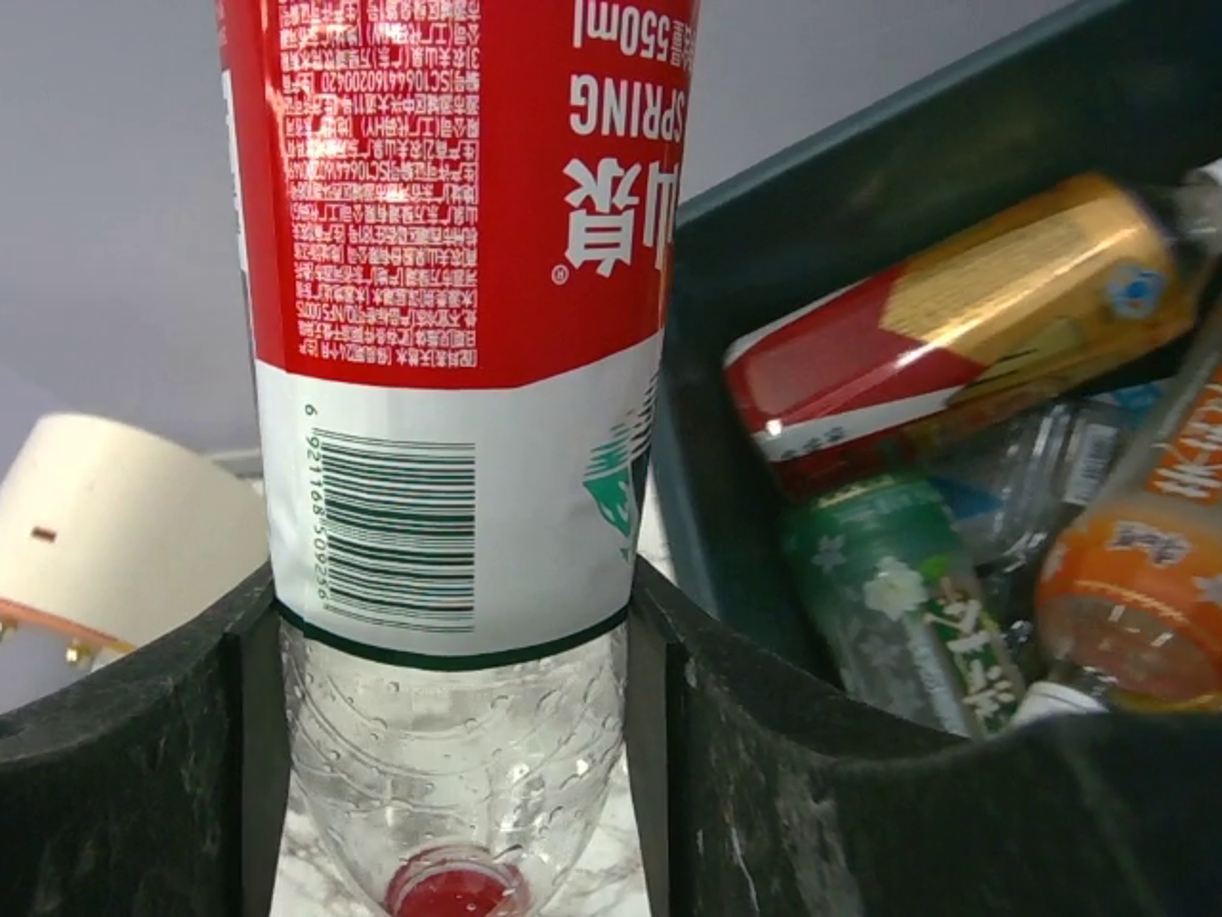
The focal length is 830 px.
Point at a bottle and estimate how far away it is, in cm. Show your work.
Location: (1054, 291)
Endpoints: (987, 221), (1067, 388)
Size in pixels = √((1067 - 987)² + (388 - 221)²) = 185 px
True size ≈ 6.5 cm
Depth = focal length · true size / size in pixels = 830 · 6.5 / 185 = 29.2 cm
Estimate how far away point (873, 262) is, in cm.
31.9
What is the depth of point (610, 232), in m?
0.094
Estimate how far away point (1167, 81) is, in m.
0.271
